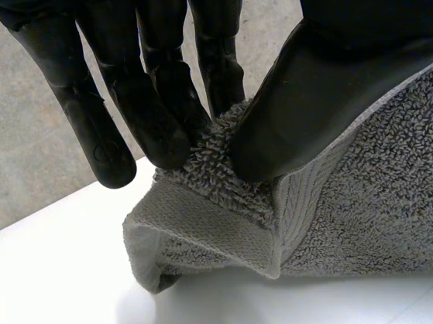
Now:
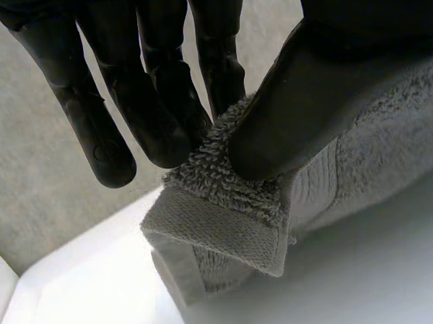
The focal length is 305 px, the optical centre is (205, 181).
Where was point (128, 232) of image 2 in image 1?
[89, 214]
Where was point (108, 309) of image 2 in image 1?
[46, 316]
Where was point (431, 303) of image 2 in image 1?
out of view
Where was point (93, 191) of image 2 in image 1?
[56, 161]
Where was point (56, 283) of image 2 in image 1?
out of view
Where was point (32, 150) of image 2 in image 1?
out of view
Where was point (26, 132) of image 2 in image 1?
out of view
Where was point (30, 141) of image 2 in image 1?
out of view
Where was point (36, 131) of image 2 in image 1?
out of view
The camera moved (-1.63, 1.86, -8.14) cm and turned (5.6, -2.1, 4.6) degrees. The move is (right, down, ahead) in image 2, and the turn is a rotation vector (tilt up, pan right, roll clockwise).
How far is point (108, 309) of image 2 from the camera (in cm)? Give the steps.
Same point in image 1: (46, 316)
Lens distortion: small
With the camera's turn undone = (46, 316) rotated by (-5.6, 2.1, -4.6) degrees = (65, 363)
Shift in y = 363 - 309 = 54 px
Pixels from centre = 363 - 181 = 182 px
Depth = (focal length · move down - pixels from centre · move ahead) / shift = (305 · 1.86 - 182 · (-8.14)) / 54 = (567.3 - (-1481.48)) / 54 = 2048.78 / 54 = 37.9 cm
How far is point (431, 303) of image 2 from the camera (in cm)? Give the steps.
Same point in image 1: out of view, so can't triangulate
Depth ≈ 20.6 cm
